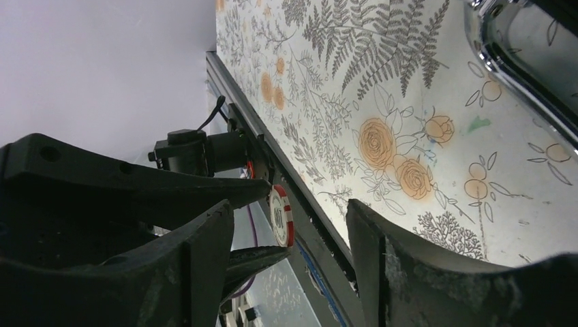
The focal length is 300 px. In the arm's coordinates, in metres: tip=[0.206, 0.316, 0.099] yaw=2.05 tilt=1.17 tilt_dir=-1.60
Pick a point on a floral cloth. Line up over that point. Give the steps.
Floral cloth: pixel (404, 134)
Spot straight below the gripper: (425, 168)
Error right in the image ~ -0.020 m
Error up in the image ~ 0.017 m
Image right, in the arm's axes = (cos(yaw), sin(yaw)) = (cos(2.05), sin(2.05)) = (-0.461, 0.887)
Image up, in the arm's axes = (-sin(yaw), cos(yaw)) = (-0.887, -0.461)
Move = error right * image right + error up * image up = -0.020 * (-0.461, 0.887) + 0.017 * (-0.887, -0.461) = (-0.006, -0.026) m
Target = tip + move = (0.206, 0.316) + (-0.006, -0.026) = (0.200, 0.290) m
Distance to move = sqrt((-0.006)**2 + (-0.026)**2) = 0.027 m
Lined up already (within 0.02 m)? 0.027 >= 0.02, so no
